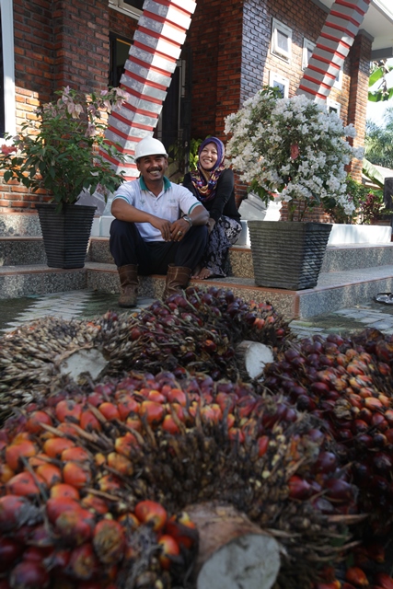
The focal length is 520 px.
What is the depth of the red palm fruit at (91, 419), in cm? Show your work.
Endpoints: (88, 409), (88, 431)
Actual size ≈ 3.6 cm
Size in the image = 431 − 409 = 22 px
Depth = focal length × actual size / size in the image = 520 × 3.6 / 22 = 85.1 cm
